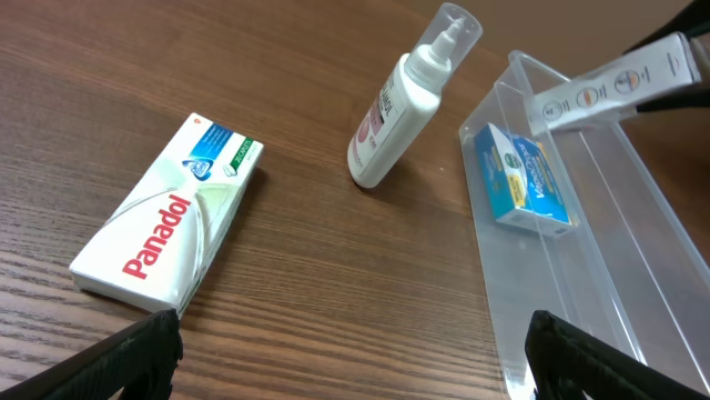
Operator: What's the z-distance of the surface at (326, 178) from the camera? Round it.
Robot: 29 cm.
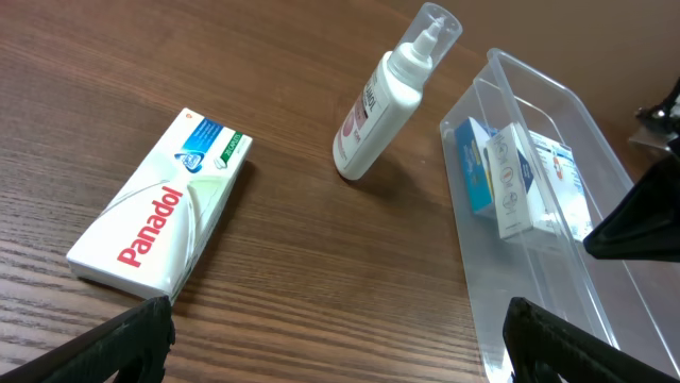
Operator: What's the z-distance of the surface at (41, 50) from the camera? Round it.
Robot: 24 cm.
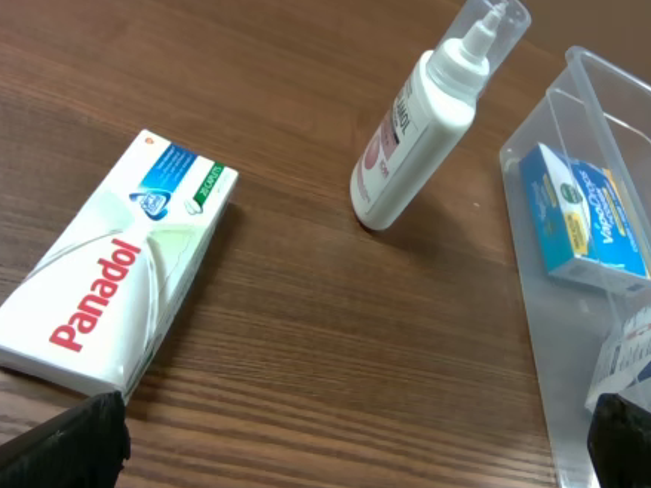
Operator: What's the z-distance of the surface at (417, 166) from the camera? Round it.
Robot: 25 cm.
